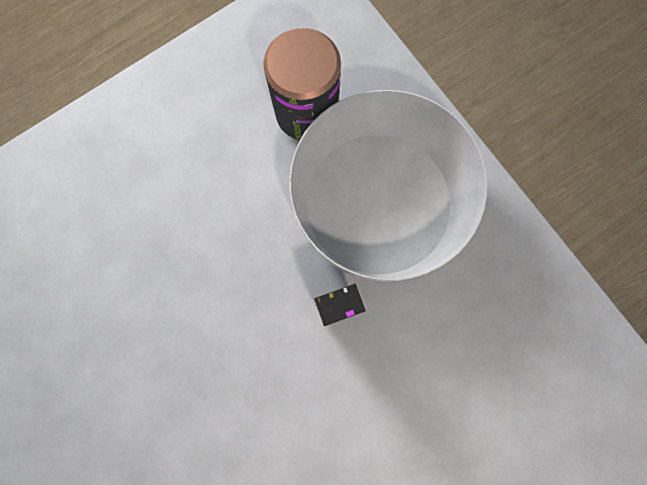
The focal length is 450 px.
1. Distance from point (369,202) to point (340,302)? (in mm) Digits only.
161
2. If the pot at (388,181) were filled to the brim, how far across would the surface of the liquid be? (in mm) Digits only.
186
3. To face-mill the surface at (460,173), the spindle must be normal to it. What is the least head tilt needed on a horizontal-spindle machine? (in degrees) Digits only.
10
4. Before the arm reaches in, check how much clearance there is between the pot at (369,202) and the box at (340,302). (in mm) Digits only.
10
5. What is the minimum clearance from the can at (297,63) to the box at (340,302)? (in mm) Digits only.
178
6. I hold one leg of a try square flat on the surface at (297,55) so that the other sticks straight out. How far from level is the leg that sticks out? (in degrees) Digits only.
90
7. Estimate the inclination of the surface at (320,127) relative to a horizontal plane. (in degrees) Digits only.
86
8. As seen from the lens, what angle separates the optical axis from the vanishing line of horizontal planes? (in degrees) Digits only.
81
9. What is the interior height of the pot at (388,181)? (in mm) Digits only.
82
